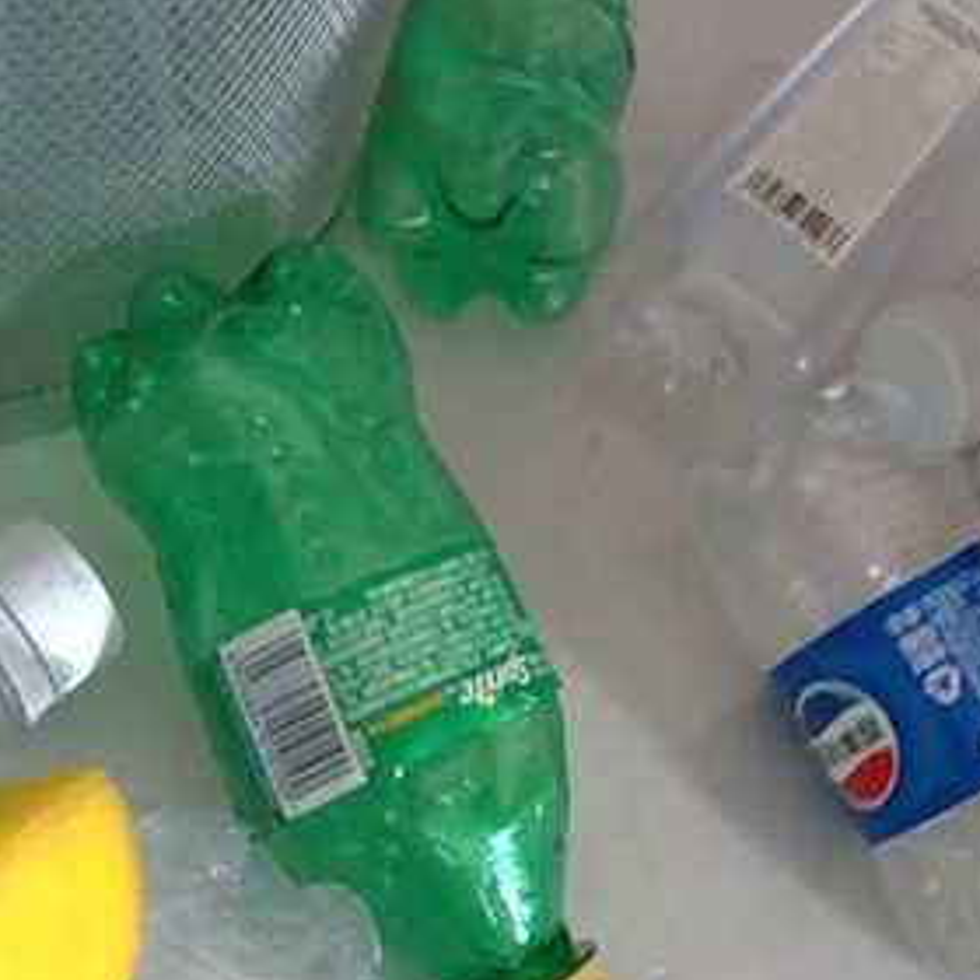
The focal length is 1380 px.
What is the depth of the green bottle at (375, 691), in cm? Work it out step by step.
Physical size ≈ 5.8 cm
Edges: (219, 757), (532, 626)
Apparent size = √((532 - 219)² + (757 - 626)²) = 339 px
Depth = focal length · physical size / apparent size = 1380 · 5.8 / 339 = 23.6 cm
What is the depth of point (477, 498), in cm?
31.9
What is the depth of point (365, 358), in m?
0.260
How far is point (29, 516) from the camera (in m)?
0.282
